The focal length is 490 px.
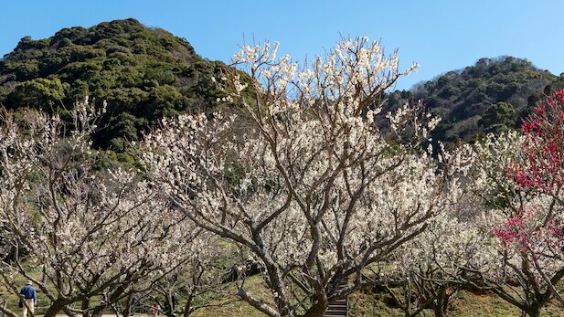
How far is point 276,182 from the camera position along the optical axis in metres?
11.9

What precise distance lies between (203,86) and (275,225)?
5063 cm

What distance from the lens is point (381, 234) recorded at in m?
9.56

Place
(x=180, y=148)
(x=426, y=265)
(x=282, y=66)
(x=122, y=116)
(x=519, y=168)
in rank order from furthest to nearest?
(x=122, y=116), (x=426, y=265), (x=180, y=148), (x=519, y=168), (x=282, y=66)

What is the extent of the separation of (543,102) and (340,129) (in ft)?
17.1

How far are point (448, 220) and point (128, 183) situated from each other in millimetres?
14159

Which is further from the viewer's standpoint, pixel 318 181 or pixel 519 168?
pixel 519 168

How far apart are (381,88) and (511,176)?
641 cm

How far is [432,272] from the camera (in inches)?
951

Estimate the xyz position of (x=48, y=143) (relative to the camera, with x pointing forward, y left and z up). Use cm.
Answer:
(1580, 718, 41)

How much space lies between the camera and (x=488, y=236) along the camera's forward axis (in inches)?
775

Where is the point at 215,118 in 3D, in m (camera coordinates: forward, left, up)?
(12.39, 1.63, 0.98)

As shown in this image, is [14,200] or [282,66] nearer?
[282,66]

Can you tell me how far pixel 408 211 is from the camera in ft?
32.4

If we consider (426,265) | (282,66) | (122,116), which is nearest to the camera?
(282,66)

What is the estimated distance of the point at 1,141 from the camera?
16.2m

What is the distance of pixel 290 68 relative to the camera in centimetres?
810

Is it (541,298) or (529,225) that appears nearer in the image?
(541,298)

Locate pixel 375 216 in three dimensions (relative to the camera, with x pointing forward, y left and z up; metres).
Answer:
(15.14, -2.98, -1.84)

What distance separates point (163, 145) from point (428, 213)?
6.91 metres

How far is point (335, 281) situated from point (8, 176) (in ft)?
35.1

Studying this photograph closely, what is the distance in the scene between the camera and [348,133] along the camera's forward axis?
7870 millimetres

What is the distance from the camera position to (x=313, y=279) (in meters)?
7.98
